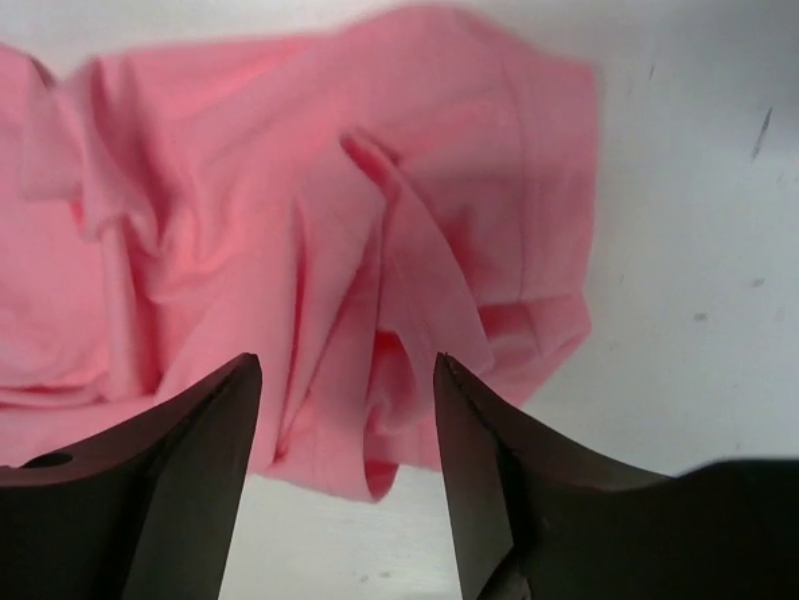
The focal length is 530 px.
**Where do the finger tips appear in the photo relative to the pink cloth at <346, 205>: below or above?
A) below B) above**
A) below

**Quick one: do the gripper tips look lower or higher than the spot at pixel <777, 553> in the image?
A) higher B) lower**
A) higher

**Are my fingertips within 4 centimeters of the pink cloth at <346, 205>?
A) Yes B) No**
B) No

